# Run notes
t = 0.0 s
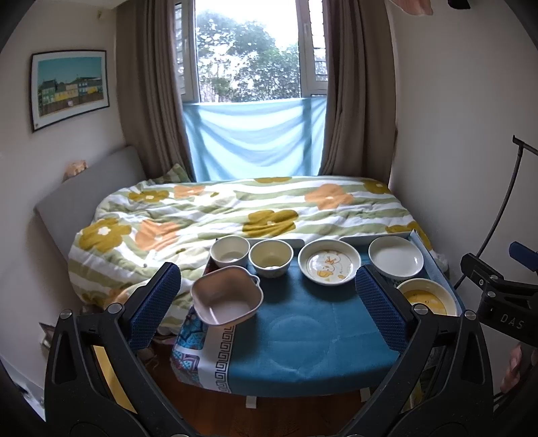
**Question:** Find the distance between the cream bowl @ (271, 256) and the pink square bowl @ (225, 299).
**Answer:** 15.8 centimeters.

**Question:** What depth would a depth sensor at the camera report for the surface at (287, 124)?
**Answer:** 143.4 centimeters.

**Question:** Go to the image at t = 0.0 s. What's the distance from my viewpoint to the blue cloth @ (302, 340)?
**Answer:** 32.9 centimeters.

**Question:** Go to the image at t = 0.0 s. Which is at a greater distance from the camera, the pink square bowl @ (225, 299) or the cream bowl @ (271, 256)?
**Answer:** The cream bowl.

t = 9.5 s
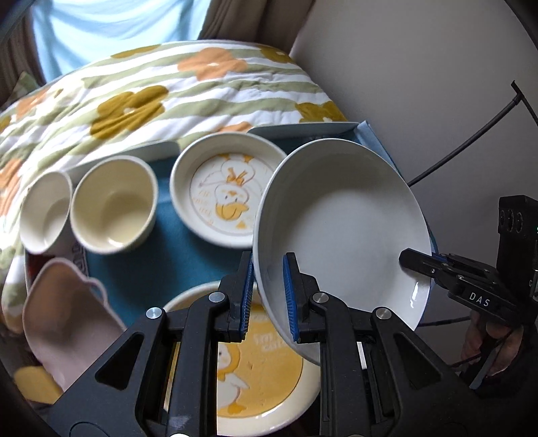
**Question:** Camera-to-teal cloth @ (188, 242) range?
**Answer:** 21.5 centimeters.

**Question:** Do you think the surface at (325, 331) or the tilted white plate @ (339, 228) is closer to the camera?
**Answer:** The surface at (325, 331).

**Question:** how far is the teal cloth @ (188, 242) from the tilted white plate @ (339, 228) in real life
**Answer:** 16.0 centimeters.

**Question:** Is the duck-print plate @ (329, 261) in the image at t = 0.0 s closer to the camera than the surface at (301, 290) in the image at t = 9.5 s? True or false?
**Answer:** False.

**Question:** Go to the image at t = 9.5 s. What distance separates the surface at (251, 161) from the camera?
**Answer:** 28.4 centimeters.

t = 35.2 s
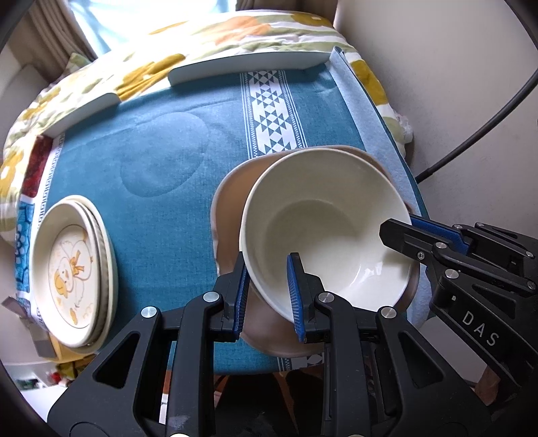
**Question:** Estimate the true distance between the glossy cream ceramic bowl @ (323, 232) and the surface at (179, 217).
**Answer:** 13.8 centimeters.

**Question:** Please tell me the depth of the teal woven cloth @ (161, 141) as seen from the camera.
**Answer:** 21.5 centimeters.

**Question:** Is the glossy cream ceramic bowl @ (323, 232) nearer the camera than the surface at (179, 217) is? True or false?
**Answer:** True.

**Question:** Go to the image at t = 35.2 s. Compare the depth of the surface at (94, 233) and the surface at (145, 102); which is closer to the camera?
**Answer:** The surface at (94, 233).

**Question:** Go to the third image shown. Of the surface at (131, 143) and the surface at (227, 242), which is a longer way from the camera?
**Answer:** The surface at (131, 143).

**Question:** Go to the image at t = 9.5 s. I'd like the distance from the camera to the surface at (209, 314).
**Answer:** 6.6 centimeters.

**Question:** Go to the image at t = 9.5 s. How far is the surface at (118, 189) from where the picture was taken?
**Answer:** 18.3 centimeters.

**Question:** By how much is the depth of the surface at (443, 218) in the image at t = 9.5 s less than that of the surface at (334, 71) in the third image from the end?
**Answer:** 52.7 centimeters.

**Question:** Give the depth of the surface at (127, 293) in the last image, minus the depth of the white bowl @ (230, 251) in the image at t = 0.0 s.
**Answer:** -37.7 centimeters.

